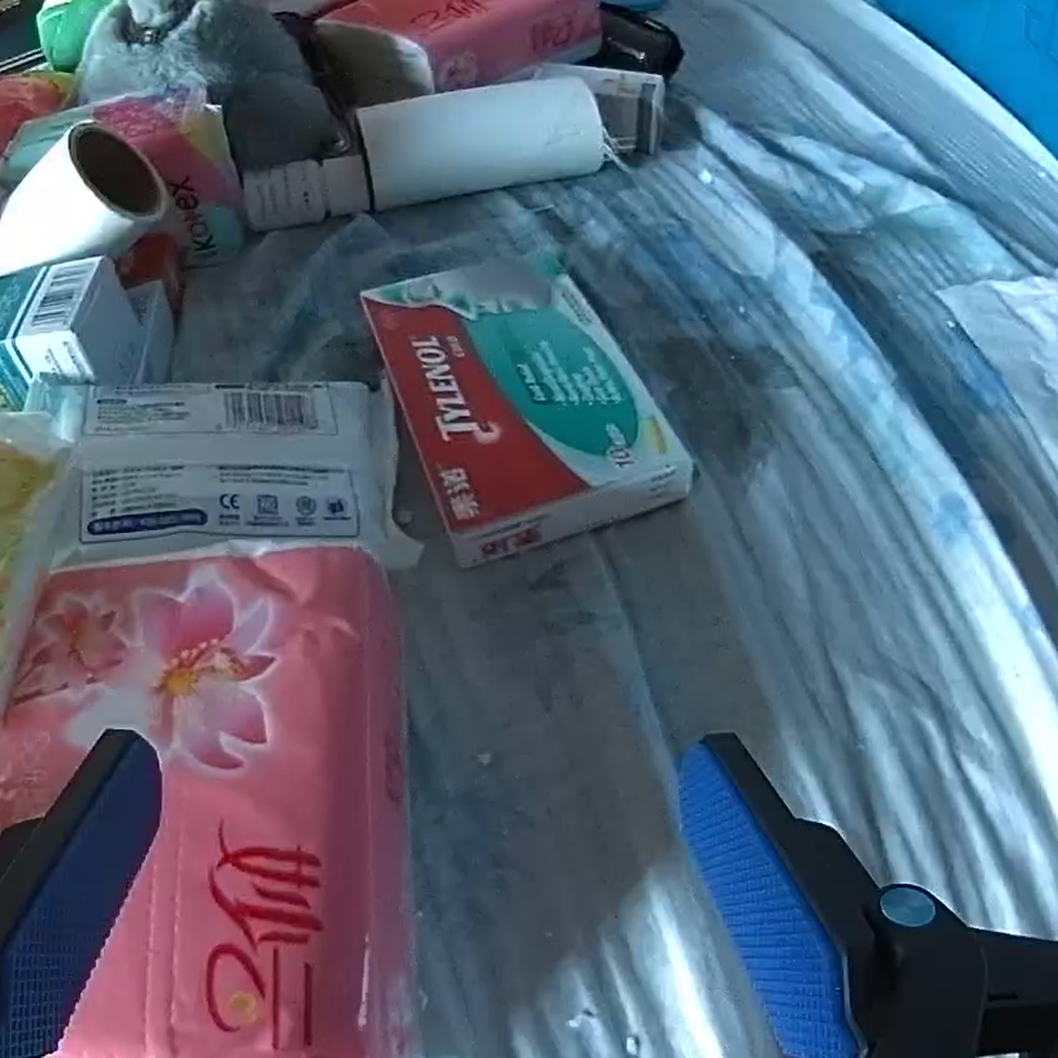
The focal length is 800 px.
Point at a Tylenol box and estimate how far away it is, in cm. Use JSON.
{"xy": [521, 415], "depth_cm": 22.4}
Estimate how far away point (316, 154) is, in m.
0.31
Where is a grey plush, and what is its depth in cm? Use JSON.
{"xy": [206, 52], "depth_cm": 25.6}
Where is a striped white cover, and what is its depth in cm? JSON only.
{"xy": [892, 676], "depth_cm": 18.6}
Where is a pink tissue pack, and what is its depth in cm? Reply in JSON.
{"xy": [230, 806], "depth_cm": 13.9}
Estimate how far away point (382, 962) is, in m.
0.13
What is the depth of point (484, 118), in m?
0.29
